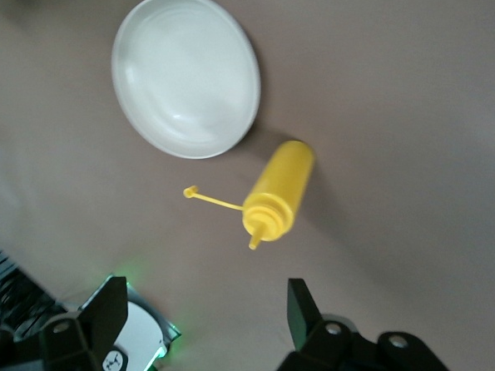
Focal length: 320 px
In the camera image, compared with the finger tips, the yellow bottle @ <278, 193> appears higher.
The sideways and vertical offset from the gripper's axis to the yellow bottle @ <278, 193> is 5.5 cm to the right and 2.5 cm up.
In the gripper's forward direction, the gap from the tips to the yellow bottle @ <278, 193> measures 13.5 cm.
